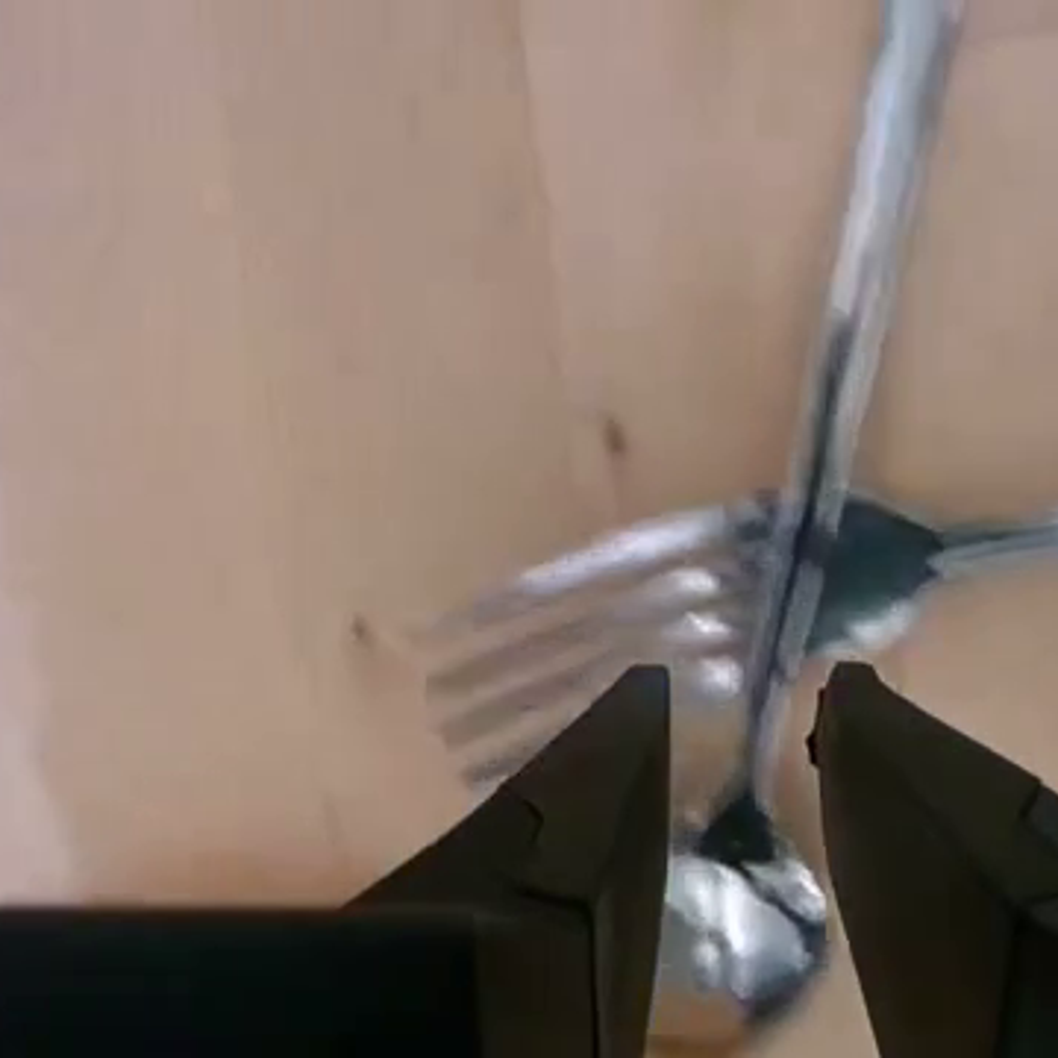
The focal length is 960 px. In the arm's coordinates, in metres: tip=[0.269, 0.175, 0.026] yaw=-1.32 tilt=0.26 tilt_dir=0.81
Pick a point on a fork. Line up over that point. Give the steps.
Fork: at (574, 636)
Where the gripper would land: (767, 648)
Error right in the picture ≈ -0.029 m
Error up in the picture ≈ 0.000 m
Picture right, in the arm's axes = (cos(yaw), sin(yaw)) = (cos(-1.32), sin(-1.32)) = (0.248, -0.969)
Picture up, in the arm's axes = (-sin(yaw), cos(yaw)) = (0.969, 0.248)
Move = error right × picture right + error up × picture up = -0.029 × (0.248, -0.969) + 0.000 × (0.969, 0.248) = (-0.007, 0.028) m
Target = tip + move = (0.269, 0.175) + (-0.007, 0.028) = (0.262, 0.203) m
Length of the move = √((-0.007)² + 0.028²) = 0.029 m
Lined up before the move (within 0.02 m)? 0.029 ≥ 0.02, so no
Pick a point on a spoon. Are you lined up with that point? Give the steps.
Spoon: at (853, 324)
Where the gripper would land: (767, 648)
Error right in the picture ≈ 0.011 m
Error up in the picture ≈ 0.045 m
Picture right, in the arm's axes = (cos(yaw), sin(yaw)) = (cos(-1.32), sin(-1.32)) = (0.248, -0.969)
Picture up, in the arm's axes = (-sin(yaw), cos(yaw)) = (0.969, 0.248)
Move = error right × picture right + error up × picture up = 0.011 × (0.248, -0.969) + 0.045 × (0.969, 0.248) = (0.046, 0.001) m
Target = tip + move = (0.269, 0.175) + (0.046, 0.001) = (0.315, 0.176) m
Length of the move = √(0.046² + 0.001²) = 0.046 m
Lined up (within 0.02 m)? 0.046 ≥ 0.02, so no
